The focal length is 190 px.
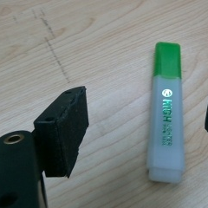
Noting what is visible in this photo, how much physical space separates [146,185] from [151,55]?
11.8 centimetres

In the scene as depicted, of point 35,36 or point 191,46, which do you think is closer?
point 191,46

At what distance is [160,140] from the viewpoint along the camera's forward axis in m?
0.127

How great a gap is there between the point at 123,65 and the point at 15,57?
104mm

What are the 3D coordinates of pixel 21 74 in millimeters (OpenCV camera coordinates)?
(-74, -27, 184)

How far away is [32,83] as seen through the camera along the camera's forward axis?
17.9cm

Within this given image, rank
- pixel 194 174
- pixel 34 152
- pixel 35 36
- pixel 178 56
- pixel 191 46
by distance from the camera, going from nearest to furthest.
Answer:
1. pixel 34 152
2. pixel 194 174
3. pixel 178 56
4. pixel 191 46
5. pixel 35 36

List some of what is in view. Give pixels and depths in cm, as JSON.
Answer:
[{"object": "highlighter", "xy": [165, 117], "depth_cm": 13.4}]

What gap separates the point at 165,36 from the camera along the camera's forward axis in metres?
0.189

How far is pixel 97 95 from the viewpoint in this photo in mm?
166

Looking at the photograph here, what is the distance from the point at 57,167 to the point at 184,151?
86 mm

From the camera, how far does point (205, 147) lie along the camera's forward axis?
5.27 inches

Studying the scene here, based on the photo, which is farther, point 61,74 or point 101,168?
point 61,74

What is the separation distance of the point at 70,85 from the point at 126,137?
0.226 feet

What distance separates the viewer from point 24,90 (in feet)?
0.578

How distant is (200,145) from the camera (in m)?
0.135

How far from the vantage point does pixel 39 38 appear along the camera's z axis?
20.3 centimetres

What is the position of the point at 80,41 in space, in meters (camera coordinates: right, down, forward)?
(-0.023, -0.064, 0.196)
